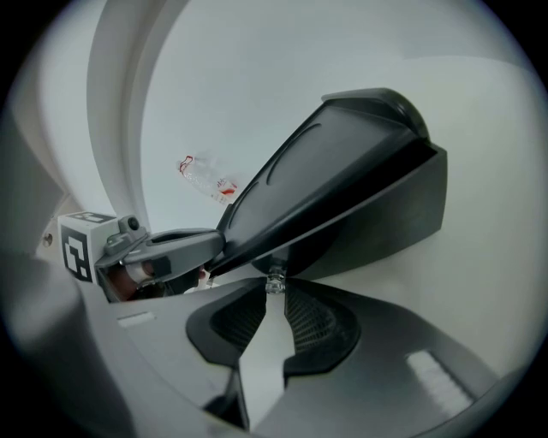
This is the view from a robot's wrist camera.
- point (304, 115) distance to camera: 30 centimeters.
- nearest pick (point (261, 105), point (156, 210)): Point (261, 105).
- point (235, 263)/point (243, 133) farther from lens: Point (243, 133).
- point (243, 283) observed depth: 9 centimeters.
- point (235, 191) distance from lens: 45 centimeters.
- estimated 3D distance, point (156, 210) to point (243, 283): 98 centimeters.
- est. distance point (243, 133) to point (304, 115): 19 centimeters.
